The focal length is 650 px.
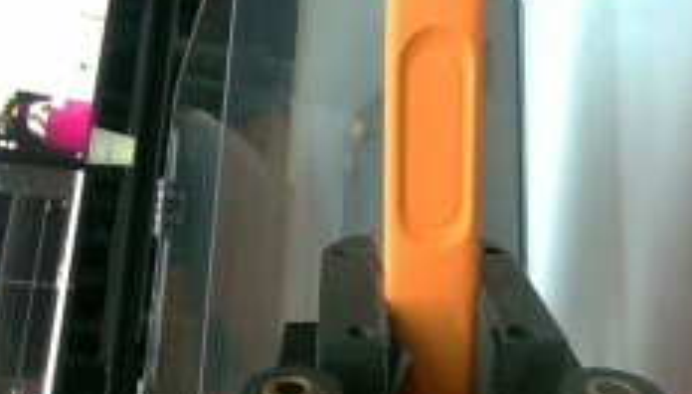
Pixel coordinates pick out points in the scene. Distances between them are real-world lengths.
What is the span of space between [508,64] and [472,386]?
166 mm

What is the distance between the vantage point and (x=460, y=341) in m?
0.09

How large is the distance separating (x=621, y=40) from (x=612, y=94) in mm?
15

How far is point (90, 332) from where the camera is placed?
5.296ft

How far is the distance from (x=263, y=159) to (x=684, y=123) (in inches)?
4.20

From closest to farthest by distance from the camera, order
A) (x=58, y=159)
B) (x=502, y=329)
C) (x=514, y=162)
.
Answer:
(x=502, y=329), (x=514, y=162), (x=58, y=159)

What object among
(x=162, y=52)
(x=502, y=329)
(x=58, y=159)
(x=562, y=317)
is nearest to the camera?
(x=502, y=329)

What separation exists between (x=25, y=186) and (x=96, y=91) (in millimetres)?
295

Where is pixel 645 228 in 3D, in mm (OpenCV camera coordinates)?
(76, 8, 163)

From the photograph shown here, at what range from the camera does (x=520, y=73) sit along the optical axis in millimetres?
226

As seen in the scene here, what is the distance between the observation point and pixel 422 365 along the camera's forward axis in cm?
8.5

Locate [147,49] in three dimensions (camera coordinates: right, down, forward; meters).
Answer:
(-0.404, -0.299, 1.352)

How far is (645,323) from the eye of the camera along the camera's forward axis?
6.21 inches

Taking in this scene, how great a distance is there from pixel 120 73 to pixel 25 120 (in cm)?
26.0

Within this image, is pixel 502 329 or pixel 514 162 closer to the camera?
pixel 502 329

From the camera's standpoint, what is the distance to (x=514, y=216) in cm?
21.1

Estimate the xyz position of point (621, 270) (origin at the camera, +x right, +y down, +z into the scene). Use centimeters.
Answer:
(7.3, 1.9, 16.8)

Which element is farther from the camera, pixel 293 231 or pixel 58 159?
pixel 58 159

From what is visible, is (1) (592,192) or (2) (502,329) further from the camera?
(1) (592,192)

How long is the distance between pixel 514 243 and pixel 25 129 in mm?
1633

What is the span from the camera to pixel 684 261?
5.93 inches

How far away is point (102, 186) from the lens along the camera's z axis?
1.69 metres

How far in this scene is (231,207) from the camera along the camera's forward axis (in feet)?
0.56
